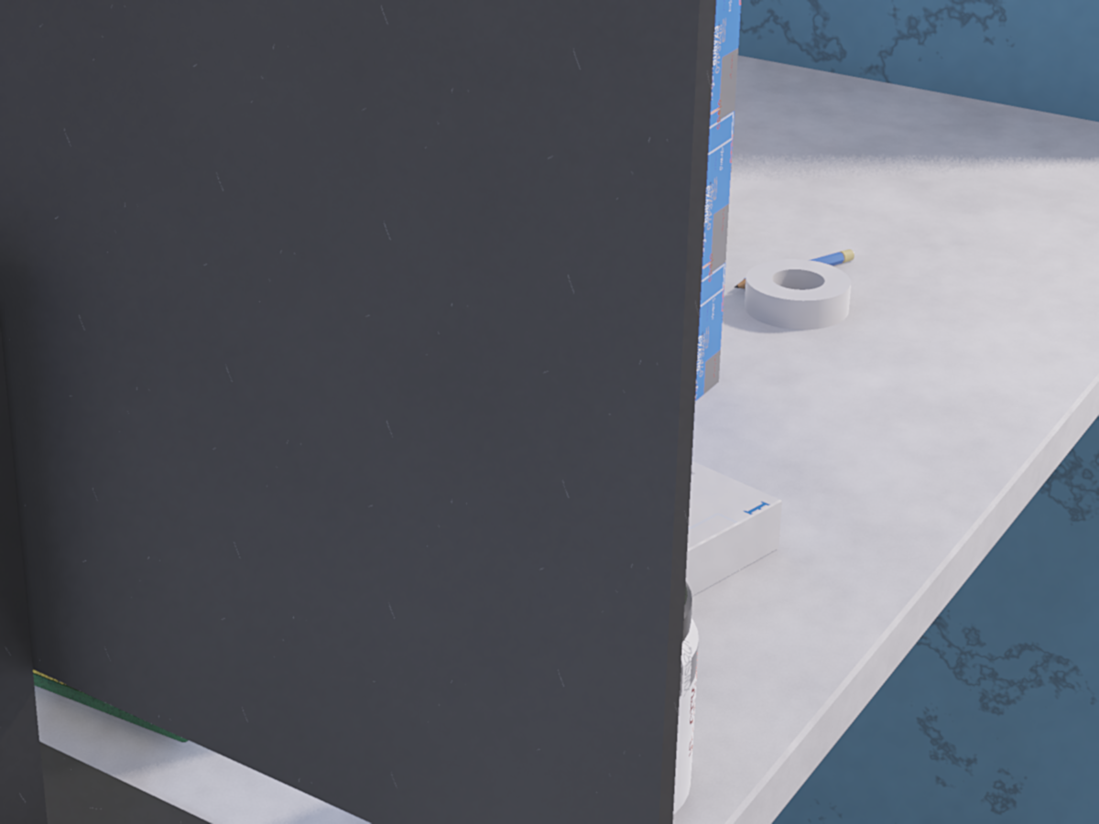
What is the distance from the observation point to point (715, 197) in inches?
49.09

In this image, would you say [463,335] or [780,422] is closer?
[463,335]

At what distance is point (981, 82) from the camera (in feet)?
5.776

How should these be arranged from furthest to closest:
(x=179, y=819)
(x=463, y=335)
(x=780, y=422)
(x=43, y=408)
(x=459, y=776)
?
(x=780, y=422)
(x=179, y=819)
(x=43, y=408)
(x=459, y=776)
(x=463, y=335)

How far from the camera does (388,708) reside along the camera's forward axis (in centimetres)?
70.3

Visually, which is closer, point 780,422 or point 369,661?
point 369,661

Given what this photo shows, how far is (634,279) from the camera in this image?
59.0 cm

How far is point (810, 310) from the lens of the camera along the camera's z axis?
1.376 m

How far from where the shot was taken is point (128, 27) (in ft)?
2.172

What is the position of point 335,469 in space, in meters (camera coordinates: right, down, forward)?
(-0.062, 0.017, 0.679)

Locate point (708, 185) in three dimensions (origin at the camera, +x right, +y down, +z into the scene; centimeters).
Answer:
(8.4, -12.0, 123.5)

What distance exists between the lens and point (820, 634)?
3.531ft

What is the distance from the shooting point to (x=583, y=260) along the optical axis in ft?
1.960

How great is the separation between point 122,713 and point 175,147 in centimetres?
39.7

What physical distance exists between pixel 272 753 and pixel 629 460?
0.196 m

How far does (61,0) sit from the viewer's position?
2.211 feet

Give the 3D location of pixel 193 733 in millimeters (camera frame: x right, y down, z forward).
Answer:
(-117, 106, 764)

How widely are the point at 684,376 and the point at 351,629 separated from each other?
0.160 m

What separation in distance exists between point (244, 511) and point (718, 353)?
62.6 cm

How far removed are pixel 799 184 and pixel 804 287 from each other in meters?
0.197

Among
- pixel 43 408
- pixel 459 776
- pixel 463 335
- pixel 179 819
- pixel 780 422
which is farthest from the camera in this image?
pixel 780 422

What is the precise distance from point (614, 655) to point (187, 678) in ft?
0.584
